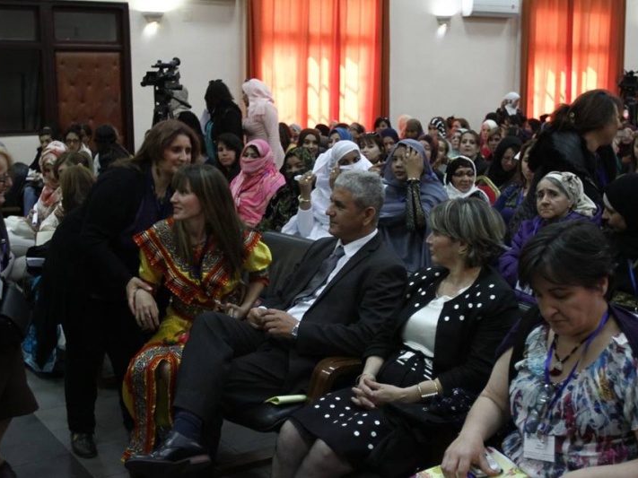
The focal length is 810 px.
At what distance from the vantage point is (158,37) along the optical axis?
9444mm

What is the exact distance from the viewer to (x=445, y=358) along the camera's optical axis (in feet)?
7.87

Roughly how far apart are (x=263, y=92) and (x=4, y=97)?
3287 millimetres

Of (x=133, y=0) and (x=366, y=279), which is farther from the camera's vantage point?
(x=133, y=0)

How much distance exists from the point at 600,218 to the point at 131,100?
7.08 meters

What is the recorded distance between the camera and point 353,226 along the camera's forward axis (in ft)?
9.57

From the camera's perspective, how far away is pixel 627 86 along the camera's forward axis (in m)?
9.50

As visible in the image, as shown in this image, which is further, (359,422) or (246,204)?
(246,204)

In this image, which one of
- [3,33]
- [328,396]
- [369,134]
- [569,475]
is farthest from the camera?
[3,33]

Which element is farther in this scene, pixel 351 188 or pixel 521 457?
pixel 351 188

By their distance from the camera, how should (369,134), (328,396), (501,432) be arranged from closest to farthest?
1. (501,432)
2. (328,396)
3. (369,134)

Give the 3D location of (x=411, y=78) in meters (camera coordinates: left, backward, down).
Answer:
(-1.29, -11.32, -2.24)

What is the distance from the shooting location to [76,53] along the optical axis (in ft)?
30.0

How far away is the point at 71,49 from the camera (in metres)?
9.10

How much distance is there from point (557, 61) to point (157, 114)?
834cm

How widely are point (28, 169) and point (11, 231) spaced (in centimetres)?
318

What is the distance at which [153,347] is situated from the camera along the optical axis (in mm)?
2994

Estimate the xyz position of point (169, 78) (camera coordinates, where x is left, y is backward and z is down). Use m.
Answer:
(1.10, -5.95, -1.18)

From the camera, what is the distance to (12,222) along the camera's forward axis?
16.2 feet

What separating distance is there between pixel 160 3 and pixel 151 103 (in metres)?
1.15

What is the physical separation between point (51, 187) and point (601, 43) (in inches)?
388

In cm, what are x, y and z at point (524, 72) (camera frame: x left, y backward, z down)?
(-304, -1204, -247)

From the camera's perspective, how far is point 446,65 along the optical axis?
11.5 meters
